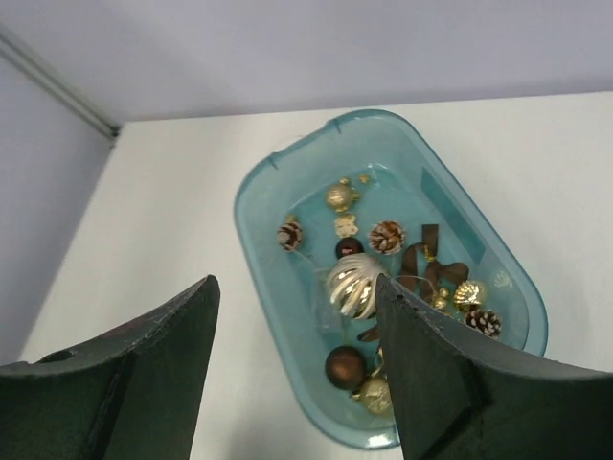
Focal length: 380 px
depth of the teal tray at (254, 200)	50.5cm
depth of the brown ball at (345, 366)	40.5cm
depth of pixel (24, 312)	69.1cm
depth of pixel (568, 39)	43.3cm
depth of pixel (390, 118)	47.0cm
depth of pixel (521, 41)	44.8cm
